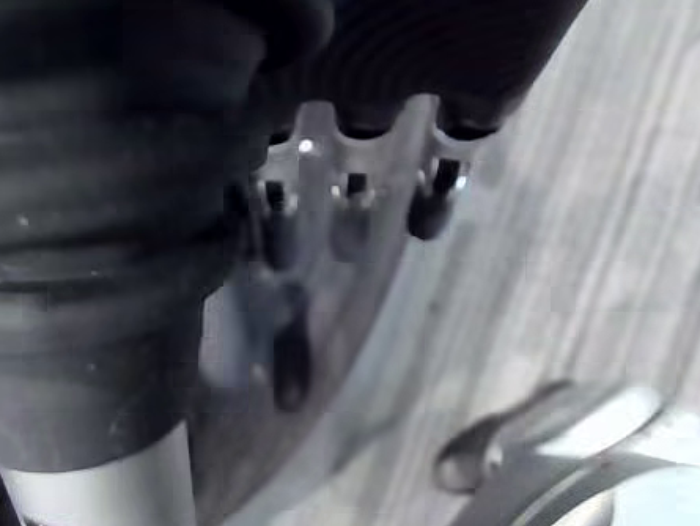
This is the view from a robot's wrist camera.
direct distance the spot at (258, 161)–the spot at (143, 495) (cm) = 5.3
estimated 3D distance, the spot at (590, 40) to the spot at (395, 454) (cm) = 56.8
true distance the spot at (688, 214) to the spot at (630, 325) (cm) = 14.0
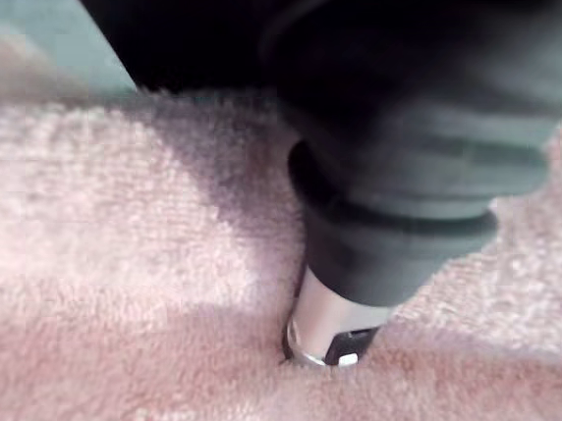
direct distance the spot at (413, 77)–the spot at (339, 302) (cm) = 7.3
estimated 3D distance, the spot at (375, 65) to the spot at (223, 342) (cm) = 10.5
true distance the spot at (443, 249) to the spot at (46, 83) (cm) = 15.2
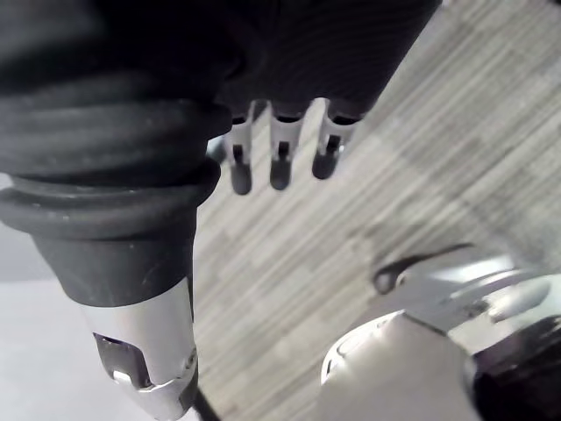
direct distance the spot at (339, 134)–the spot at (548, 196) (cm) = 52.9
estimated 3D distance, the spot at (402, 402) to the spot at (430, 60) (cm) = 61.9
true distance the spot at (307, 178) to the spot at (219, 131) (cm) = 57.8
